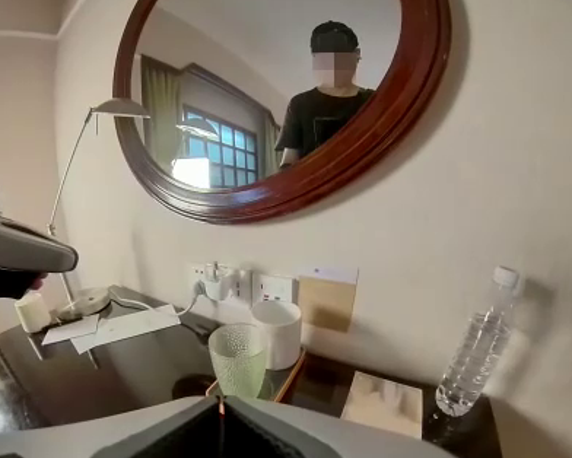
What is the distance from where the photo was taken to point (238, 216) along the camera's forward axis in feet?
1.336

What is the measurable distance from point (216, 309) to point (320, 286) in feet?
0.869

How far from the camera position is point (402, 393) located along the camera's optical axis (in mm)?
274

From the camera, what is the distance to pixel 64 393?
178 millimetres

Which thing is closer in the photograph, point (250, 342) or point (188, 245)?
point (250, 342)

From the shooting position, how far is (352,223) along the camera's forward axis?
360 mm

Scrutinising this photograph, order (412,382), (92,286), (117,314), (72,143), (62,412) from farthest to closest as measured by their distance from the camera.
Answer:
(92,286) → (72,143) → (117,314) → (412,382) → (62,412)

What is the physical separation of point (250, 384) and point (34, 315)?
2.038 feet

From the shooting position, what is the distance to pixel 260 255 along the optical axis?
16.80 inches

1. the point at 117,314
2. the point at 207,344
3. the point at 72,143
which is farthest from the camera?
the point at 72,143

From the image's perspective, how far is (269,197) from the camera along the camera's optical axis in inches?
14.91

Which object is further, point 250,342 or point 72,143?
point 72,143

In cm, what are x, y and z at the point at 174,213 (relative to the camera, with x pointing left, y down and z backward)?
(27.3, -4.8, -50.8)

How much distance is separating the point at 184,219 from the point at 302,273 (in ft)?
1.013

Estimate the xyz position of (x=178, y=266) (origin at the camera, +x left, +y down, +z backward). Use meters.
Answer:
(0.278, 0.090, -0.523)

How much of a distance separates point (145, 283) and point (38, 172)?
97.0 cm

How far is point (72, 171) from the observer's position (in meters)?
0.754

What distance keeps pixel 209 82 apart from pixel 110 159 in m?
0.466

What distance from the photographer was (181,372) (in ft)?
0.969

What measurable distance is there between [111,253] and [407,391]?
38.03 inches

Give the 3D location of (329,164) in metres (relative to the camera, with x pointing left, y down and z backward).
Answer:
(-0.064, -0.095, -0.338)

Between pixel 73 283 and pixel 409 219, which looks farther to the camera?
pixel 73 283

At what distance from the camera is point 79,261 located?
84.8 cm
